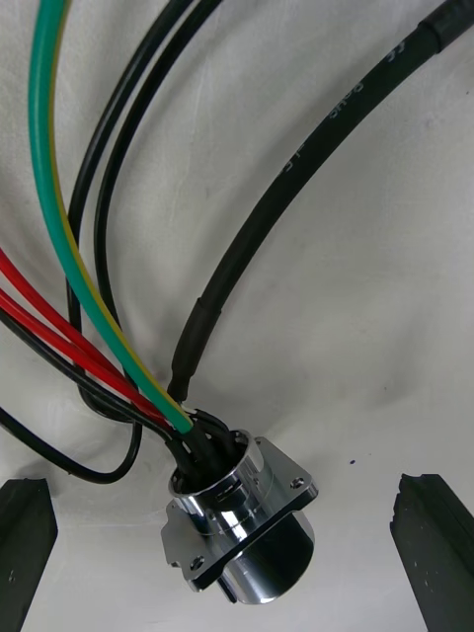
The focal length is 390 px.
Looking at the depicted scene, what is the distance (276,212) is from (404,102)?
0.113 ft

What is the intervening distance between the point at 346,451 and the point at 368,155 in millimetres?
86

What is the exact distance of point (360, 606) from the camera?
0.169 m

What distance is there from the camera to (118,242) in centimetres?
7.6

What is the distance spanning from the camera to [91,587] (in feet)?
0.402

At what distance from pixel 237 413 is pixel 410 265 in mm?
57

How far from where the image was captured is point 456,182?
0.086m

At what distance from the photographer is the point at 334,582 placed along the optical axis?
15.5cm

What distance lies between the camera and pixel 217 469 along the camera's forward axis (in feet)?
0.278

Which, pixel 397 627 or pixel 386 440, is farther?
pixel 397 627

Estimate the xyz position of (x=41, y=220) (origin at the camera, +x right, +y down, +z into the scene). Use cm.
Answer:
(-3.6, -1.8, 7.3)

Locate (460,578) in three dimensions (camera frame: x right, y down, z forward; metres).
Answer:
(0.044, 0.051, 0.075)

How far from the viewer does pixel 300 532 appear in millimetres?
84

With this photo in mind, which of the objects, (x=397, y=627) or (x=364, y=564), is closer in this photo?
(x=364, y=564)

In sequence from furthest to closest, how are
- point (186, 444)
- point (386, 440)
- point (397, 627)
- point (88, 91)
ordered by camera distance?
point (397, 627)
point (386, 440)
point (186, 444)
point (88, 91)

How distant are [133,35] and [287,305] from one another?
0.196ft

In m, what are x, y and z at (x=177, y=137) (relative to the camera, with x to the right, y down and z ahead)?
(-0.010, -0.032, 0.070)

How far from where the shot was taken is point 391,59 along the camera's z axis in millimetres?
63

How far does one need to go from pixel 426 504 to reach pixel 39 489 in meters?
0.092

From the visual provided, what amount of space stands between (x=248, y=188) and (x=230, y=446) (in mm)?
57

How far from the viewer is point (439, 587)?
0.083 m

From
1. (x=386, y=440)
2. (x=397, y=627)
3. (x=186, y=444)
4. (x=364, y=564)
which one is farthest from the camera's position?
(x=397, y=627)
